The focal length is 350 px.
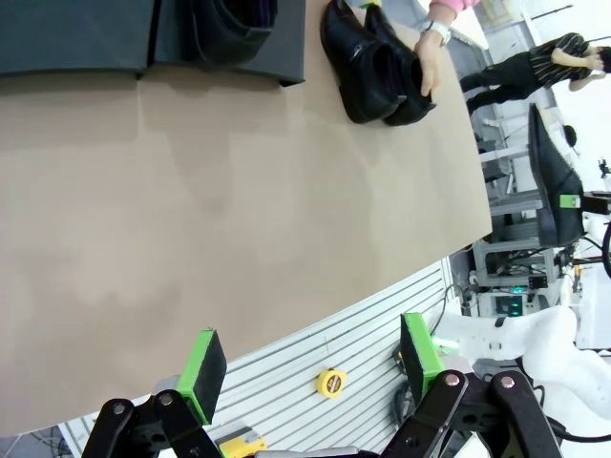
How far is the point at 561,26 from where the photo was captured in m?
2.504

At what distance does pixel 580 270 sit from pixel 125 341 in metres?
2.846

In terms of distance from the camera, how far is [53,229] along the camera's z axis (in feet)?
0.998

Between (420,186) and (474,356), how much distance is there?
47.8cm

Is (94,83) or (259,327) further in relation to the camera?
(259,327)

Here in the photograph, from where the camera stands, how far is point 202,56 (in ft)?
1.049

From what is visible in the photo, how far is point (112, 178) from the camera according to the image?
0.350 meters

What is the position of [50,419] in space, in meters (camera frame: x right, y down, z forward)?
(-0.288, 0.207, 0.269)

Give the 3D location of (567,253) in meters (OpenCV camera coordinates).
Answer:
(1.958, 0.143, 2.093)

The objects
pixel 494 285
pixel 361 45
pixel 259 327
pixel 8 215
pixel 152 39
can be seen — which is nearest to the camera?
pixel 8 215

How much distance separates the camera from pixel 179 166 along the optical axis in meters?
0.404

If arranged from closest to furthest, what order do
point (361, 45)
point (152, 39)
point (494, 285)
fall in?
point (152, 39) → point (361, 45) → point (494, 285)

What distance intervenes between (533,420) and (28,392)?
430 millimetres

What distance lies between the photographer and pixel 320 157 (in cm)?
54.6

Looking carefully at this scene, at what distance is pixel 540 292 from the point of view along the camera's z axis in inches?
89.39

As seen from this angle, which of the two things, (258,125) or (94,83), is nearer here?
(94,83)

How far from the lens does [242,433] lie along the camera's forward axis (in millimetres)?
558

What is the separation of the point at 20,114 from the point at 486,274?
3.070 meters

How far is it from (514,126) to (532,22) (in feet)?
4.290

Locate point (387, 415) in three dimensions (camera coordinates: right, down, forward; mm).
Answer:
(205, 466, 793)

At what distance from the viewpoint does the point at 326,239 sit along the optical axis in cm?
53.9

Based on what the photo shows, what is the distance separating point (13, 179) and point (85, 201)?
0.305 feet

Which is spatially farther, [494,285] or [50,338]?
[494,285]
